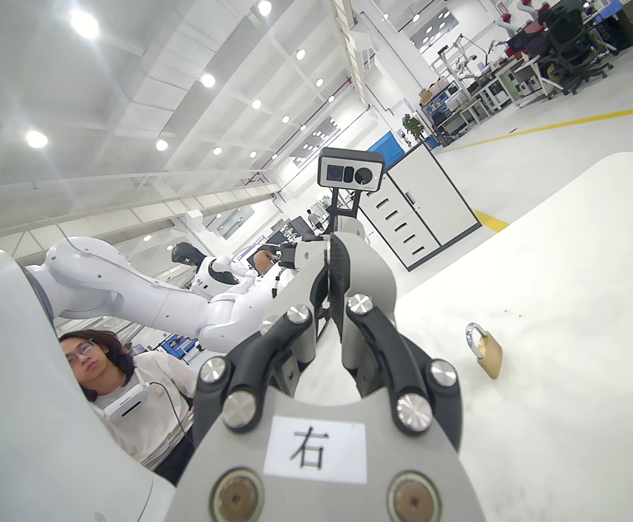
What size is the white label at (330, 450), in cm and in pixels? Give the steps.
Physical size ≈ 2.2 cm
Edges: (268, 445), (366, 454)
Size in pixels = √((366 - 268)² + (454 - 445)²) = 98 px
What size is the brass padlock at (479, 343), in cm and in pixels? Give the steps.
Physical size ≈ 6.4 cm
Edges: (466, 327), (500, 368)
Size in pixels = √((500 - 466)² + (368 - 327)²) = 53 px
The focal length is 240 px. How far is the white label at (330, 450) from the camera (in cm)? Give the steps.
Distance = focal length · physical size / size in pixels = 240 · 2.2 / 98 = 5.4 cm
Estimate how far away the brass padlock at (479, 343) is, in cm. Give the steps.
Distance = focal length · physical size / size in pixels = 240 · 6.4 / 53 = 29.0 cm
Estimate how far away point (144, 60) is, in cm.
285.1
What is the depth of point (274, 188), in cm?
637.1
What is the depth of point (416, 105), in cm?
537.9
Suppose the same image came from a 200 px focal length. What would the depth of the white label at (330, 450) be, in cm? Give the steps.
Distance = focal length · physical size / size in pixels = 200 · 2.2 / 98 = 4.5 cm
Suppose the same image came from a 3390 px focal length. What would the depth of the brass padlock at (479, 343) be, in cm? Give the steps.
Distance = focal length · physical size / size in pixels = 3390 · 6.4 / 53 = 409.4 cm
